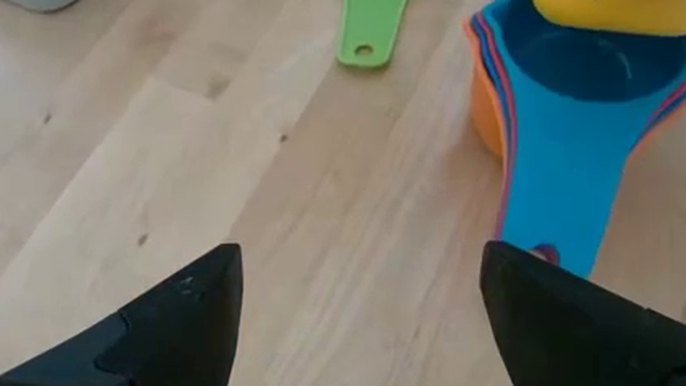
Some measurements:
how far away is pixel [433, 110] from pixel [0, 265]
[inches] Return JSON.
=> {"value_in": 9.2}
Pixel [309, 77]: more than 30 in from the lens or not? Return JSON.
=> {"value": false}
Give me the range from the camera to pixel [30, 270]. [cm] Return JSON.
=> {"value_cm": 25.5}
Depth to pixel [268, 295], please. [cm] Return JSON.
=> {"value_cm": 23.9}
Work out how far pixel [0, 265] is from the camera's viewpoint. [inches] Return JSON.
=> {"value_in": 10.1}
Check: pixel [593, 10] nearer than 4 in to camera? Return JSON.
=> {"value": false}
